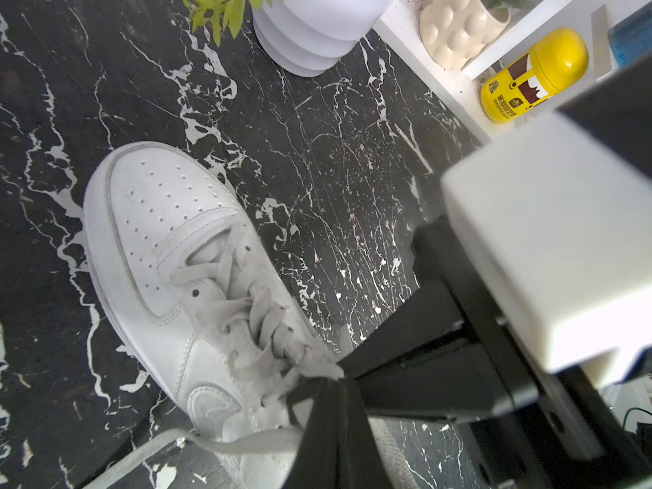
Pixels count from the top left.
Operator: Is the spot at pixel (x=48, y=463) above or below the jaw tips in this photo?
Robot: Below
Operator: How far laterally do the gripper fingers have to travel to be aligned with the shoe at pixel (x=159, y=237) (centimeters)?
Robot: Left: 10.0 cm
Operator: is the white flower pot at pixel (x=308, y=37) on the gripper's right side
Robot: No
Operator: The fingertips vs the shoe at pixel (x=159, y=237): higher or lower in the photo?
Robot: Lower
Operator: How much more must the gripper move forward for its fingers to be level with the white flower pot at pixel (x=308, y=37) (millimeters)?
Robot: 224 mm
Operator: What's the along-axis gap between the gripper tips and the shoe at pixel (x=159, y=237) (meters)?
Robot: 0.074 m
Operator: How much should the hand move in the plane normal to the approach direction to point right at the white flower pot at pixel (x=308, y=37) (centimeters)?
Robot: Left: 2.7 cm, up: 12.7 cm
